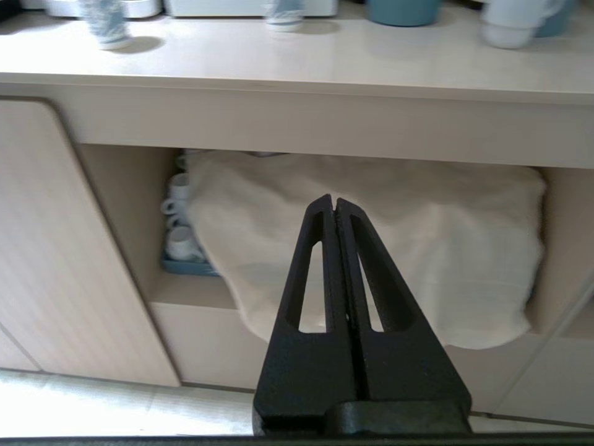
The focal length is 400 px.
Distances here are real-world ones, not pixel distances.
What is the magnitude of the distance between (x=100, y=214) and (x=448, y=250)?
0.620 m

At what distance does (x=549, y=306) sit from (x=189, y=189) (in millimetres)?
752

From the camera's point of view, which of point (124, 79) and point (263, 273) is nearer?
point (124, 79)

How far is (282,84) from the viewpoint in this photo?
1.603 feet

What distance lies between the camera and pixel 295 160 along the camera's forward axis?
842 mm

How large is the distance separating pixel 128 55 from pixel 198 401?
89.6 cm

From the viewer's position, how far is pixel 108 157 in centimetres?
67.6

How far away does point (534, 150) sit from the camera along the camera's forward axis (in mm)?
513

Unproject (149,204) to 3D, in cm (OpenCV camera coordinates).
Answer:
(-30.6, -3.9, 83.5)

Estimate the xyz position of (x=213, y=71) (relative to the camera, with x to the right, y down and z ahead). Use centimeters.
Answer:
(-10.5, -19.2, 51.0)

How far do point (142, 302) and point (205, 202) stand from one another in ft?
0.810

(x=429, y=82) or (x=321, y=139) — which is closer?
(x=429, y=82)

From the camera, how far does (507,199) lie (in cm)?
76.8

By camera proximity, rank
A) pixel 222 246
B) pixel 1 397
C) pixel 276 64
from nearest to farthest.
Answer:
pixel 276 64 < pixel 222 246 < pixel 1 397

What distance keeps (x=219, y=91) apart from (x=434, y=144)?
0.284 metres

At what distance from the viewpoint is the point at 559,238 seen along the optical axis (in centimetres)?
73.7

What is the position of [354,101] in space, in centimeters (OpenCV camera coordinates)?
(7.0, -15.0, 49.5)

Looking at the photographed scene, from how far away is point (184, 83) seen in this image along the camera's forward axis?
50.4 centimetres

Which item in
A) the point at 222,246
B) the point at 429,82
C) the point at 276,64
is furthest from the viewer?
the point at 222,246

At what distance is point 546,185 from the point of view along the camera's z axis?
786 mm

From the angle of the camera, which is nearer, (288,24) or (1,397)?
(288,24)

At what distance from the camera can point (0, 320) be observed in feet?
3.155

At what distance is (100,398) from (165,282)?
491 mm
